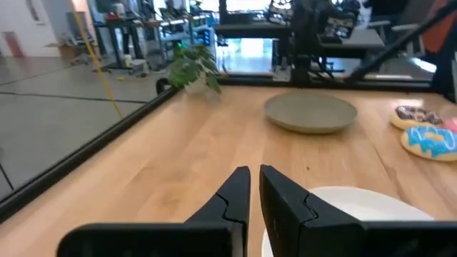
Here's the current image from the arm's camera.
I need the image direction: is the white plate @ (372, 206) up or down from the tiny blue donut in this shot?
A: up
B: down
B
Does the tiny blue donut lie to the right of the claw here?
A: Yes
B: No
A
With a forward move of 0.4 m, do the fingertips end up short of where they'd be level with the tiny blue donut?
A: No
B: Yes
A
gripper close to the white plate @ (372, 206): should it move right or left to back off?
A: right
B: left
B
Does a 0.25 m forward stroke of the gripper carry the fingertips past the white plate @ (372, 206)?
A: Yes
B: No
A
